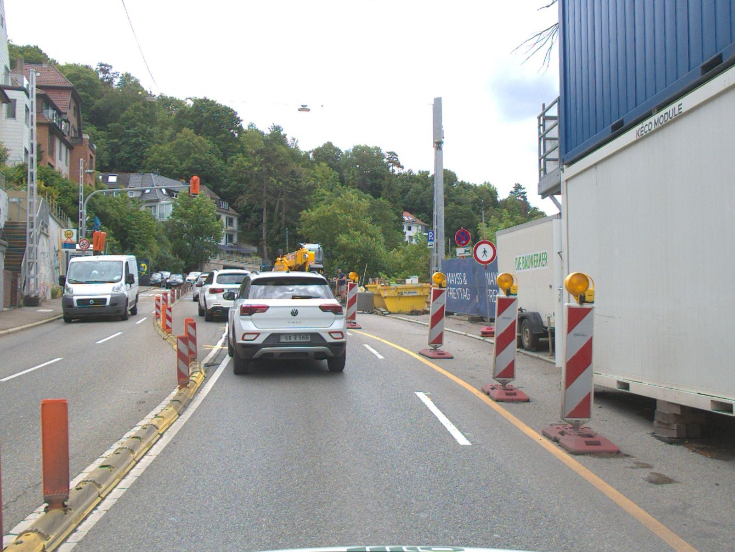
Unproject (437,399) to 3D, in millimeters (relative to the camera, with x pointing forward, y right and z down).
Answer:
(9284, 877, 1473)

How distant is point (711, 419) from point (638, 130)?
9.70 ft

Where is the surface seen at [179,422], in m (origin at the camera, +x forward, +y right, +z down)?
(7.83, -1.98, 1.47)

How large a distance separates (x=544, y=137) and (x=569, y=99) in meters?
1.24

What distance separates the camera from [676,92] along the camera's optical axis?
6.97 metres

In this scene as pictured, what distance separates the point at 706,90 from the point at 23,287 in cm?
2898

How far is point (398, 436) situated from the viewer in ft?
23.8

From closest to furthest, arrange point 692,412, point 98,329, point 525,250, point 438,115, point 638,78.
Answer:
point 692,412 → point 638,78 → point 525,250 → point 98,329 → point 438,115

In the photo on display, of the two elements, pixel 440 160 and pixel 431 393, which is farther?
pixel 440 160

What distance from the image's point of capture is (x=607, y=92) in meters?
8.94

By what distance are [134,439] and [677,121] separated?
19.0 feet

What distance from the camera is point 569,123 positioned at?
404 inches

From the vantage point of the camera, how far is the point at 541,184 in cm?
1152

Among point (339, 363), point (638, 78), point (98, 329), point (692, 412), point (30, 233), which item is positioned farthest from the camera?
point (30, 233)

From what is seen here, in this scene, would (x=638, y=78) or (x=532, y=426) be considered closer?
(x=532, y=426)

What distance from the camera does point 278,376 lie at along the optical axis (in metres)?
11.3

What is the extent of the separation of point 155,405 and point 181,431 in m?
1.70

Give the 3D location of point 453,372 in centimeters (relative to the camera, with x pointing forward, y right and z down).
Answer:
(1181, 136, 147)

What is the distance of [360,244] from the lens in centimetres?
7048

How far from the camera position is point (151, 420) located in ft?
26.3

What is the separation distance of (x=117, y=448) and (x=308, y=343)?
174 inches

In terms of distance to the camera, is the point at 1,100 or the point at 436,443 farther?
the point at 1,100

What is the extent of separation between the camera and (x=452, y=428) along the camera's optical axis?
296 inches
